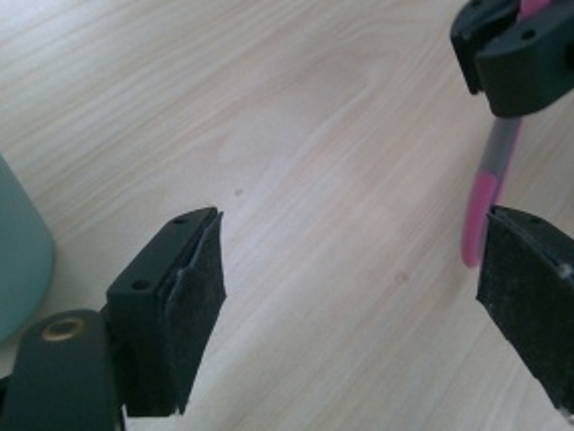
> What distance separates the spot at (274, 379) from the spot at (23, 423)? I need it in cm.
13.5cm
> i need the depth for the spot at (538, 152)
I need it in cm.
24.1cm
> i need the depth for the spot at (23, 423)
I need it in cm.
5.2cm
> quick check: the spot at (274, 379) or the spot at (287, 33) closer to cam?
The spot at (274, 379)
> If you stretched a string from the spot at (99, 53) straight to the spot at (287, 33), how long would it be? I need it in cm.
10.1cm
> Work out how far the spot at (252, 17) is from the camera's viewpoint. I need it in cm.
25.2cm
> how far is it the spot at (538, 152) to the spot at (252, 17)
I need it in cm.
18.2cm
